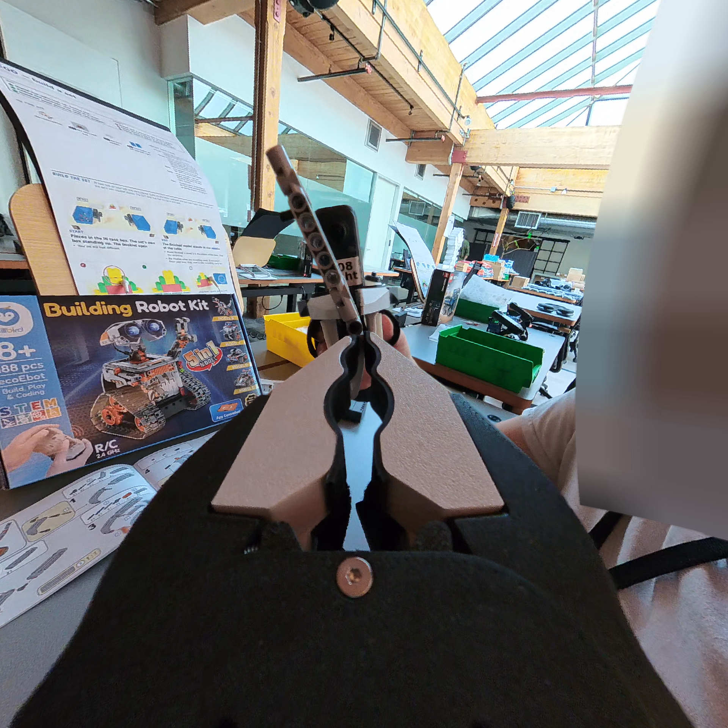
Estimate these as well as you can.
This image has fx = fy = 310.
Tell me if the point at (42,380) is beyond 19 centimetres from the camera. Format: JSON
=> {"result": true}
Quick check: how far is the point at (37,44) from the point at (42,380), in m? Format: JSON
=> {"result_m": 4.650}
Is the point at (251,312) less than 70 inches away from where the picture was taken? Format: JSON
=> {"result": false}
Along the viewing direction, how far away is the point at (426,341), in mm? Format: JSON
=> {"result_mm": 1218}
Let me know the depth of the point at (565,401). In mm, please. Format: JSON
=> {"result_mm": 391}
